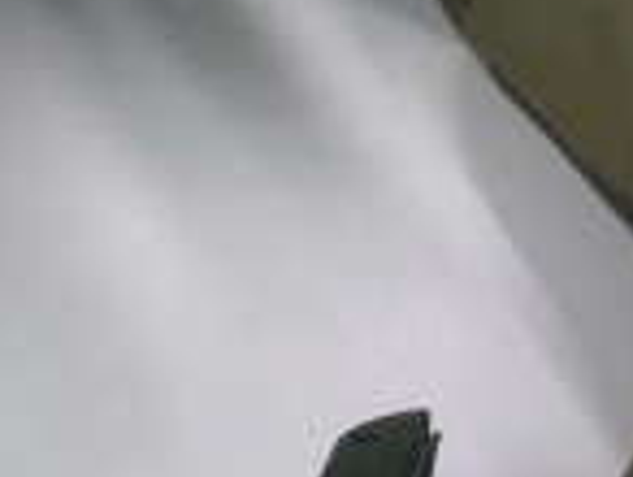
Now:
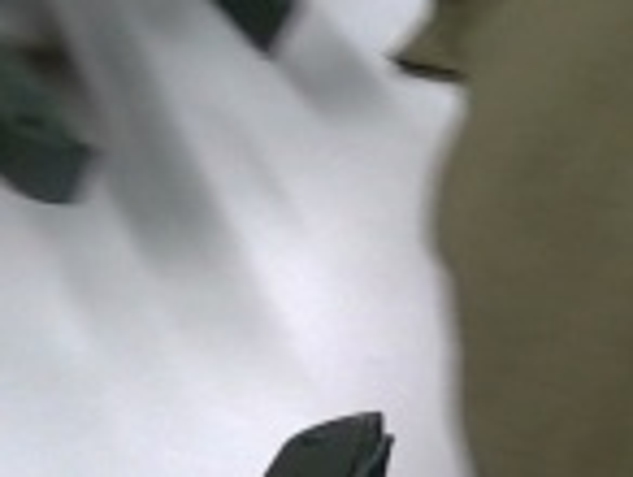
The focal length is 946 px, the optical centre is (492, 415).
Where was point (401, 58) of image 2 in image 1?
out of view
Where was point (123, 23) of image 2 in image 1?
out of view
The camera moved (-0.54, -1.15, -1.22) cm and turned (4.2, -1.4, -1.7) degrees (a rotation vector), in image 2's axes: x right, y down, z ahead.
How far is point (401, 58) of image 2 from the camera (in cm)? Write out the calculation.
Same point in image 1: out of view, so can't triangulate
Estimated depth ≈ 27.3 cm
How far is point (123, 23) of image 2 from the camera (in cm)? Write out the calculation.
Same point in image 1: out of view, so can't triangulate
Estimated depth ≈ 29.6 cm
